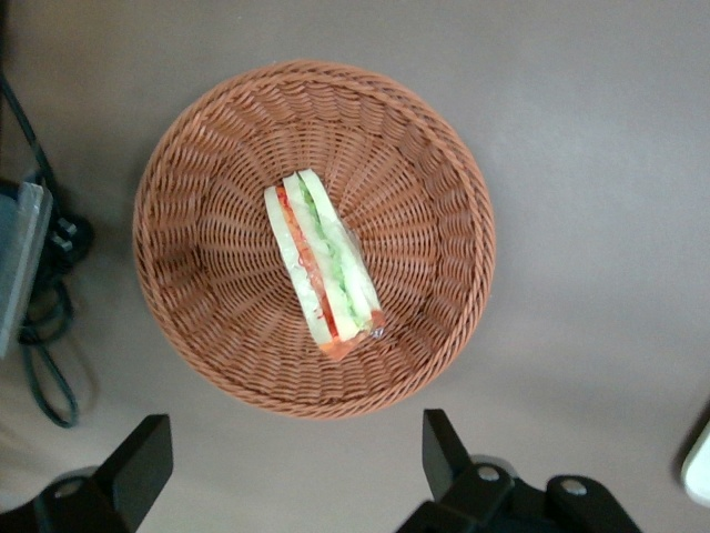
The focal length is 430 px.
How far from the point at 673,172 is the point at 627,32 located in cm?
12.3

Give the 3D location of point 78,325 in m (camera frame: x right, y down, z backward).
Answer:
(-0.283, 0.054, -0.432)

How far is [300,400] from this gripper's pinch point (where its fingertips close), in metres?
0.237

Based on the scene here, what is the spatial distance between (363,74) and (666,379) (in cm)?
40.1

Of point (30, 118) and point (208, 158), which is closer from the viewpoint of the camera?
point (208, 158)

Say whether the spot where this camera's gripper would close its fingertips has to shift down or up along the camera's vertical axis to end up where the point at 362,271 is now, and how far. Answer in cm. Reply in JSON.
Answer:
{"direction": "up", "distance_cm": 5.3}

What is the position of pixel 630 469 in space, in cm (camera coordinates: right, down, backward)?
(28.4, 20.5, -44.6)

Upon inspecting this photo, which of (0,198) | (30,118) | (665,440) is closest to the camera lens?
(0,198)

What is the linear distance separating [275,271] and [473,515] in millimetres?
325

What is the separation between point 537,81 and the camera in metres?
0.354

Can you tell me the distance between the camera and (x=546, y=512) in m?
0.098

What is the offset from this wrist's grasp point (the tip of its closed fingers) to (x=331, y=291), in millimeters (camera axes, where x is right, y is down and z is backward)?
(-6, -39, -131)

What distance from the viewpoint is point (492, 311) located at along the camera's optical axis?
40.8 cm

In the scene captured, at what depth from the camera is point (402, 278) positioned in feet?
1.269

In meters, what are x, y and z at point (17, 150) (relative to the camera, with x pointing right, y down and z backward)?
(-0.309, -0.110, -0.388)

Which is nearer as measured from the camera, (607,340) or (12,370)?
(607,340)

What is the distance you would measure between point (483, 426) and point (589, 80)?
1.098ft

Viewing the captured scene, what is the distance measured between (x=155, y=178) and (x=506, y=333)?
337 mm

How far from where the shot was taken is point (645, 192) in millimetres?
373

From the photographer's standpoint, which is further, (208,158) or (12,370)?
(12,370)

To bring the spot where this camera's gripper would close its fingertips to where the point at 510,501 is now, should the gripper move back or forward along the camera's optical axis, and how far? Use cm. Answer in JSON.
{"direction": "back", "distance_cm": 6.5}

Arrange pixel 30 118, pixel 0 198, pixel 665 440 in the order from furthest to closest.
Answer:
1. pixel 665 440
2. pixel 30 118
3. pixel 0 198

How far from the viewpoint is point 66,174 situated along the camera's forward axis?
0.392 meters

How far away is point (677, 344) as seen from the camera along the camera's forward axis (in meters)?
0.408

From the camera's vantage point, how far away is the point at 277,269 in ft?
1.284

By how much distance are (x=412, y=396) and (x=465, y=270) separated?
0.509ft

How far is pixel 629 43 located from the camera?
1.129ft
